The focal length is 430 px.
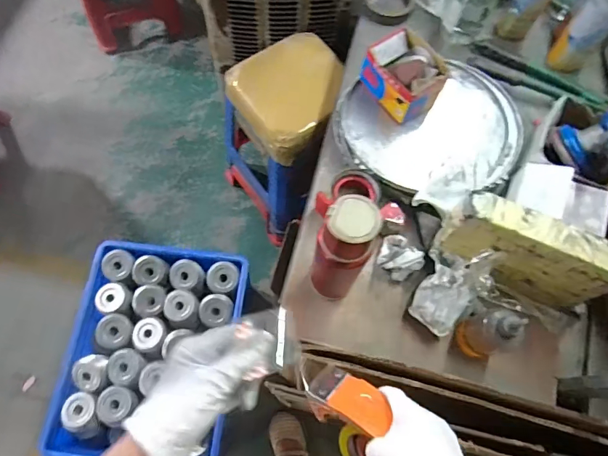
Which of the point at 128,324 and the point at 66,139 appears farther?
the point at 66,139

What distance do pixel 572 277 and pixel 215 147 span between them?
1.373m

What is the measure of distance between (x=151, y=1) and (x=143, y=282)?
1485mm

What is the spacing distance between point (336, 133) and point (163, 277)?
63.6cm

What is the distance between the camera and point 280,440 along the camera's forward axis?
1.239 metres

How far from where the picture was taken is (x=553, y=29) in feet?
3.349

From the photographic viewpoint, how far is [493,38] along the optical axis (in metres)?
0.976

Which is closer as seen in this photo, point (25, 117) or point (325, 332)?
point (325, 332)

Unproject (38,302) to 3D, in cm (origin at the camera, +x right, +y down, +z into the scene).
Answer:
(-89.9, 25.2, 137.5)

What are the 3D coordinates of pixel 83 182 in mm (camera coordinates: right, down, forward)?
(-784, -162, 1461)

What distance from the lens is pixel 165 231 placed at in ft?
4.965

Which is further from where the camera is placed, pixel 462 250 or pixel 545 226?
pixel 462 250

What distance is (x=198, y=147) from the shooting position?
170.8 cm

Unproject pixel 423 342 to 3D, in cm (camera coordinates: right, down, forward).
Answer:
(18.9, 18.2, 69.3)

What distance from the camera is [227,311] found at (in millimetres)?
1109

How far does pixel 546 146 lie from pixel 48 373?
152.2 centimetres

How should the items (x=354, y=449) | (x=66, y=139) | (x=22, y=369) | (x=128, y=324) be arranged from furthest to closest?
1. (x=66, y=139)
2. (x=22, y=369)
3. (x=128, y=324)
4. (x=354, y=449)

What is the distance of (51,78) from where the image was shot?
2.014 meters

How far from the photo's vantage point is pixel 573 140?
74.4 centimetres

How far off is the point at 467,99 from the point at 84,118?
1.531 m

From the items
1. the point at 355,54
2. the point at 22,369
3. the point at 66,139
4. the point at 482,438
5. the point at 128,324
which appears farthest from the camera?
the point at 66,139

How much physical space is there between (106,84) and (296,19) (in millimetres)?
1021

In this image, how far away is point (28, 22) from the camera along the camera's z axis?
1913 mm
